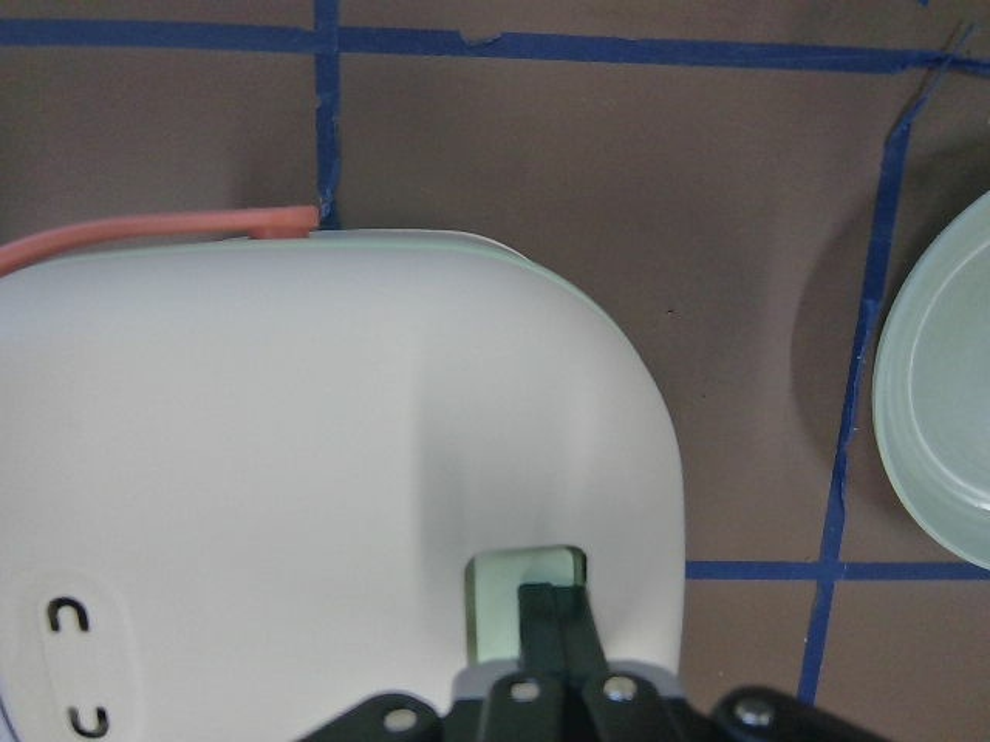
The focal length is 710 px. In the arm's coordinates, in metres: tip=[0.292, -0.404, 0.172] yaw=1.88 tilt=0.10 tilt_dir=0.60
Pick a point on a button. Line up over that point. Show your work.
Button: at (505, 595)
Spot straight below the gripper: (514, 428)
Error right in the image ≈ -0.010 m
Error up in the image ≈ 0.004 m
Image right, in the arm's axes = (cos(yaw), sin(yaw)) = (cos(1.88), sin(1.88)) = (-0.304, 0.953)
Image up, in the arm's axes = (-sin(yaw), cos(yaw)) = (-0.953, -0.304)
Move = error right × image right + error up × image up = -0.010 × (-0.304, 0.953) + 0.004 × (-0.953, -0.304) = (-0.001, -0.011) m
Goal = tip + move = (0.292, -0.404) + (-0.001, -0.011) = (0.291, -0.415) m
Length of the move = √((-0.001)² + (-0.011)²) = 0.011 m
Lined up before moving (within 0.02 m)? 0.011 < 0.02, so yes
